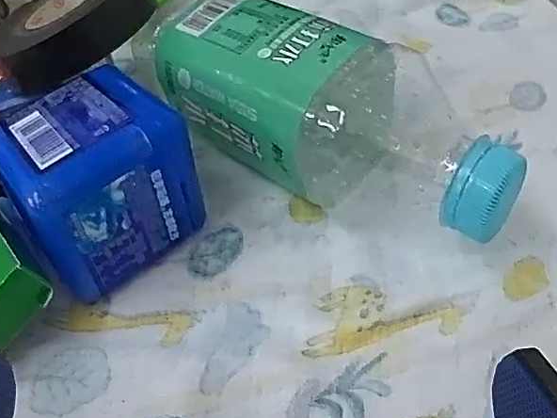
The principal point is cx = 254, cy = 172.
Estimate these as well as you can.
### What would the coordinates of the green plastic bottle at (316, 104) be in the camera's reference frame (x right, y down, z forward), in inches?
[0.7, -0.9, 6.6]

